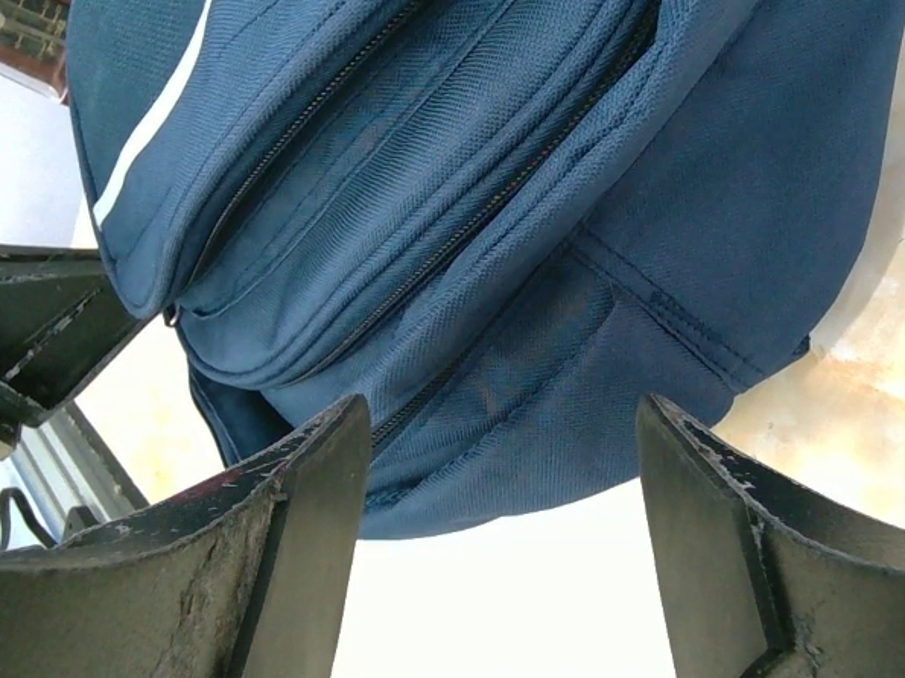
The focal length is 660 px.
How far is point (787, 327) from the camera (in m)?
0.17
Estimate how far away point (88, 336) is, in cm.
27.1
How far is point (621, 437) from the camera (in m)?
0.16
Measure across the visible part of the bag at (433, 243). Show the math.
Actual size ≈ 24.4 cm
Edge pixels: (99, 243), (861, 243)
Size in pixels = 861 - 99 = 762 px
